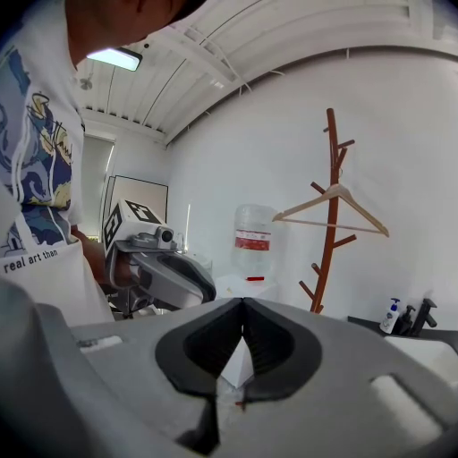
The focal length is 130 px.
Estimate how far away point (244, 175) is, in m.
1.084
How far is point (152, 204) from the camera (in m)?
2.114
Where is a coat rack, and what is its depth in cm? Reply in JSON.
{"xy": [336, 191], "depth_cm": 39.8}
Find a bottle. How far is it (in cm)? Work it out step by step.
Location: (253, 220)
Endpoints: (249, 279), (255, 205)
Span in pixels = √((255 − 249)² + (279 − 205)²) = 74 px
Physical span ≈ 43.8 cm
Depth = focal length × physical span / span in pixels = 130 × 43.8 / 74 = 76.9 cm
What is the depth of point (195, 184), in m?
1.594
